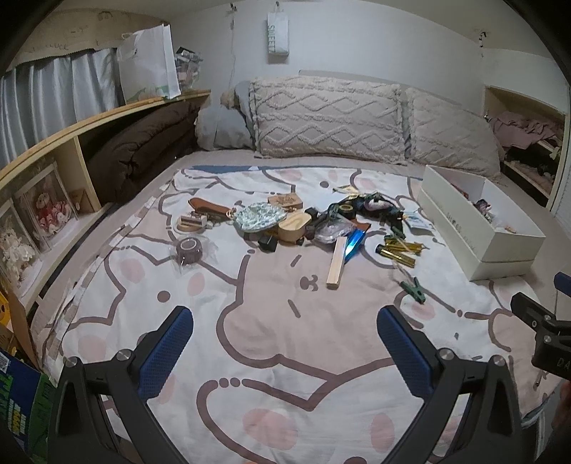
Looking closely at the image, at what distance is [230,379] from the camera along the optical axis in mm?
213

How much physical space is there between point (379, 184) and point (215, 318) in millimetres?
539

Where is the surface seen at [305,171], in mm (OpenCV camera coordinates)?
(65, -212, 608)

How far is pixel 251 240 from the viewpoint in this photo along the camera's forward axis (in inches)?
16.34

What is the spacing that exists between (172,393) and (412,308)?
344mm

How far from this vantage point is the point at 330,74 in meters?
0.992

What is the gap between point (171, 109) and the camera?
2.278 ft

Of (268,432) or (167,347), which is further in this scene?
(268,432)

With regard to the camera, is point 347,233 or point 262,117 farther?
point 262,117

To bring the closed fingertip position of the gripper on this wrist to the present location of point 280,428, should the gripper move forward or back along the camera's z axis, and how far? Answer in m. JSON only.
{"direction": "forward", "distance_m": 0.040}

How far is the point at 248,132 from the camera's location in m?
0.889

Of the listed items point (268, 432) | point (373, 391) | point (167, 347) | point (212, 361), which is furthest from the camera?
point (212, 361)

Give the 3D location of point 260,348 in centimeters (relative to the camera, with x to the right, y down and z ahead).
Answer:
(-2.8, 12.7, 24.9)

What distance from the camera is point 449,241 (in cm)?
38.8

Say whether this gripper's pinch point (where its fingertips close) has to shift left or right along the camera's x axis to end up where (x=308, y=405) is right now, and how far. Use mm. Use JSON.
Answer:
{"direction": "right", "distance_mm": 27}

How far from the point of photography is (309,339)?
10.06 inches

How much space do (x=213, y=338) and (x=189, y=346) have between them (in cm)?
3.5

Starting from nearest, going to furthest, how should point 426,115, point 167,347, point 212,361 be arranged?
1. point 167,347
2. point 212,361
3. point 426,115

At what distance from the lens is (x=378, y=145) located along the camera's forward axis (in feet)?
2.666

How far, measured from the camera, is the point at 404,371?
7.3 centimetres

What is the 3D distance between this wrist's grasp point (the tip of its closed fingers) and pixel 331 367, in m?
0.152

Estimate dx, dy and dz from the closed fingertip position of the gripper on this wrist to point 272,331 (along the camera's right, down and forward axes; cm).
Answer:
(-1.4, 7.6, 13.7)

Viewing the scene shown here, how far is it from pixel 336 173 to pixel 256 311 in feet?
1.527

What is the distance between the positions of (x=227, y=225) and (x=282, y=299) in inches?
8.98

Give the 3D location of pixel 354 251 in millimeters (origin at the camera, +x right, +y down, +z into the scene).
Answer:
(129, 10, 381)

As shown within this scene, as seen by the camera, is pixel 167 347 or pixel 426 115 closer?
pixel 167 347

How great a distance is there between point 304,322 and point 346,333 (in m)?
0.058
